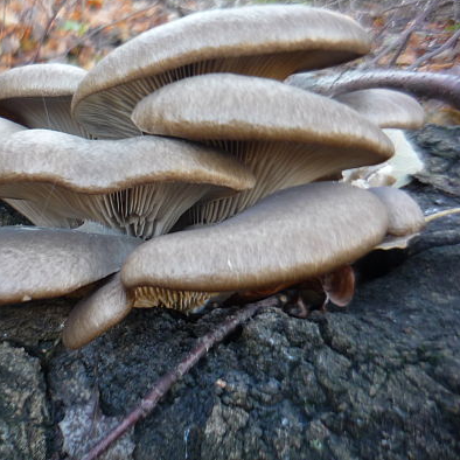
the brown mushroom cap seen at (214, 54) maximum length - 9 cm
